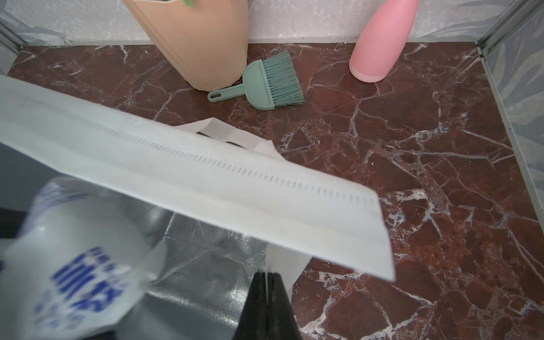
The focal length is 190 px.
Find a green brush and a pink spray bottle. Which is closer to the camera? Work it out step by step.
Green brush: pixel (271, 89), depth ≈ 40.4 cm
Pink spray bottle: pixel (384, 36), depth ≈ 32.9 cm
Depths: 32.9 < 40.4
Closer to the camera: pink spray bottle
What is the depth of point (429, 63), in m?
0.410
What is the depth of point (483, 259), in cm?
29.4
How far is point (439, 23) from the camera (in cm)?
43.3
